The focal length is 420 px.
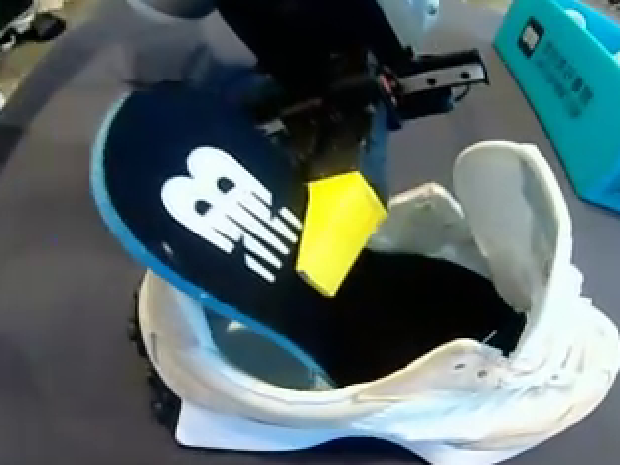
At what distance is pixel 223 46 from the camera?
464 millimetres

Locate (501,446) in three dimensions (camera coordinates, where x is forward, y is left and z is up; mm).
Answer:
(186, -104, -111)

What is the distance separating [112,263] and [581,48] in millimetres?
518

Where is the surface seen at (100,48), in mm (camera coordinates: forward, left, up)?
(458, 266, 254)

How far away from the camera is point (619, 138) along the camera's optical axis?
329 mm

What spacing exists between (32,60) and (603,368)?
68.7 centimetres

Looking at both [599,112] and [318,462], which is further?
[599,112]

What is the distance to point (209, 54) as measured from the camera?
0.450 meters

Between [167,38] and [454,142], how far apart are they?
1.197ft

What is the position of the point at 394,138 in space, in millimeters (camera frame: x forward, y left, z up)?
(383, -77, 91)

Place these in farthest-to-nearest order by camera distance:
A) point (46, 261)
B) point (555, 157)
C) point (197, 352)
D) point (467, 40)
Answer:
point (467, 40) > point (555, 157) > point (46, 261) > point (197, 352)

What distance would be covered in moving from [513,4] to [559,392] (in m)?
0.598

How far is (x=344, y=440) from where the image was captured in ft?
0.693

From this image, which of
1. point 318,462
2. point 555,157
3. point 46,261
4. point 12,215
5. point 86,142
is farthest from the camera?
point 555,157

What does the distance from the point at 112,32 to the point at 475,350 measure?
1.922 feet

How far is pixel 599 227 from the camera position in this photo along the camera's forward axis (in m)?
0.364

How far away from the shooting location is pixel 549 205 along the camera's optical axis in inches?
4.73

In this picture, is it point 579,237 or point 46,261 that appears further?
point 579,237

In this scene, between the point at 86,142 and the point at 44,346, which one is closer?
the point at 44,346

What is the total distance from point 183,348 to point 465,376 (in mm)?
104

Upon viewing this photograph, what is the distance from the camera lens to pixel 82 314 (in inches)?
9.45

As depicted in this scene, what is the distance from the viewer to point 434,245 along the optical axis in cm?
18.6

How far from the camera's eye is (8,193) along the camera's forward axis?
299 millimetres
